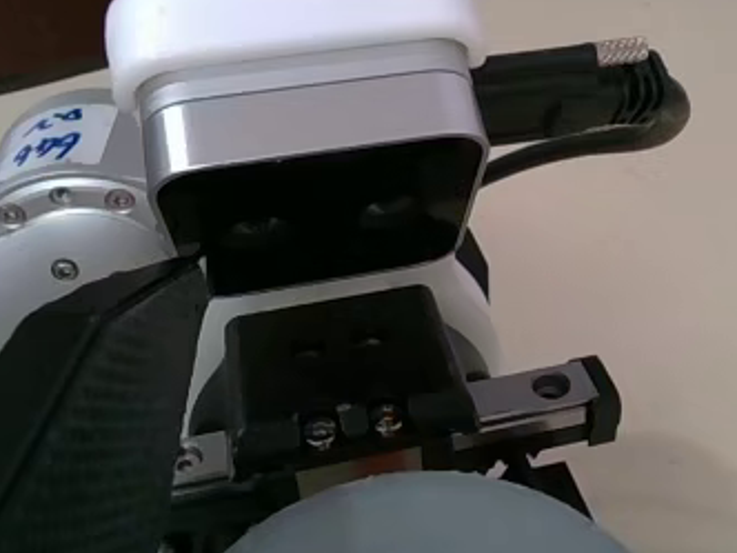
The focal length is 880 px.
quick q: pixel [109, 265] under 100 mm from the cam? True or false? False
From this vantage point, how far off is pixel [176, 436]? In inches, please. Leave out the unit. 3.7
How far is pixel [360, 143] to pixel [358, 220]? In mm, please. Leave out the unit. 18
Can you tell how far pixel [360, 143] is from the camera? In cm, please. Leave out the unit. 10.4
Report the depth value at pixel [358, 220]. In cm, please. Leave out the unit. 12.0
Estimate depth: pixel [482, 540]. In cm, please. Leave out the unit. 8.7
